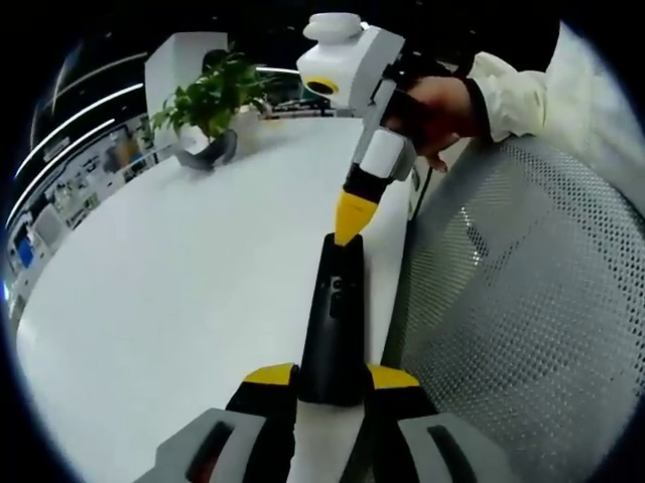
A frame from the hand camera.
camera to the white table at column 171, row 293 distance pls
I need it in centimeters. A rough figure will do. 17 cm
Measure the width of the black remote at column 337, row 322 from the image. I need it in centimeters. A rough figure will do. 3 cm
If you measured from the camera, would the potted plant at column 211, row 97 or the black remote at column 337, row 322 be closer? The black remote
